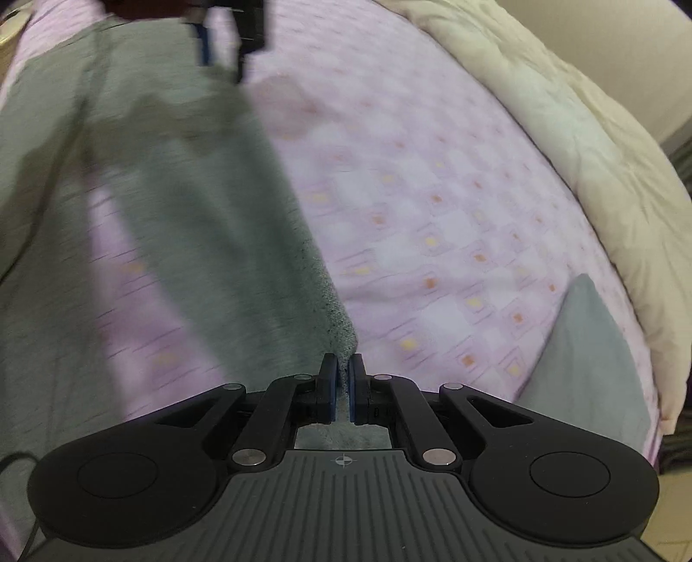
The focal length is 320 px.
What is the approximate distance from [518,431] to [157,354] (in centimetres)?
20.7

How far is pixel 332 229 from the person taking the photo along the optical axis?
10.90 inches

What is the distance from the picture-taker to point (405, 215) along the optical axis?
0.312 meters

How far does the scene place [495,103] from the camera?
53.1 cm

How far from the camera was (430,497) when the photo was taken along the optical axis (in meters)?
0.047

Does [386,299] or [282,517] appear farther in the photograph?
[386,299]

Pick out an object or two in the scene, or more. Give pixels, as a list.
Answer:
- pants [242,242]

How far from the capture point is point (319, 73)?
1.238ft

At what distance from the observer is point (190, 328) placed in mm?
196

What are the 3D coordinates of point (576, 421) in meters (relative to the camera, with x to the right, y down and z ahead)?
(0.259, 0.146, 0.276)

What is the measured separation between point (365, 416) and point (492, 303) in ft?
0.837

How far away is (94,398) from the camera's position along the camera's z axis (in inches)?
6.27

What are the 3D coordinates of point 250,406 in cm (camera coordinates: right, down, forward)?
(-2.6, 3.2, 8.3)

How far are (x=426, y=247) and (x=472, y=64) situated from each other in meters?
0.584

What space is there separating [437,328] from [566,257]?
281mm

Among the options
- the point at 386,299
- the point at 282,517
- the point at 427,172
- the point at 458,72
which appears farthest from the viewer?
the point at 458,72

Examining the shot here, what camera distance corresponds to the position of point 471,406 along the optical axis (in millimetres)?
77

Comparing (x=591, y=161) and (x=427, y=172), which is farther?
(x=591, y=161)
